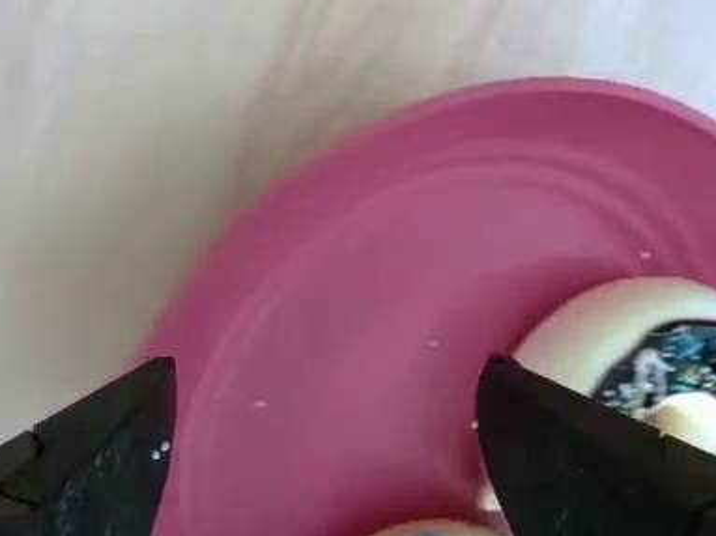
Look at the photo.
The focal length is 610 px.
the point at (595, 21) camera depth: 16.2 cm
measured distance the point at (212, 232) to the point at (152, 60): 4.0 cm
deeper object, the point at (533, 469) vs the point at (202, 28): The point at (202, 28)
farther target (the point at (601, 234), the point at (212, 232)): The point at (601, 234)
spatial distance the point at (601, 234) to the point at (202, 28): 11.2 cm
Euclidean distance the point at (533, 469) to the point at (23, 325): 10.9 cm
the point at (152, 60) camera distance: 12.6 cm
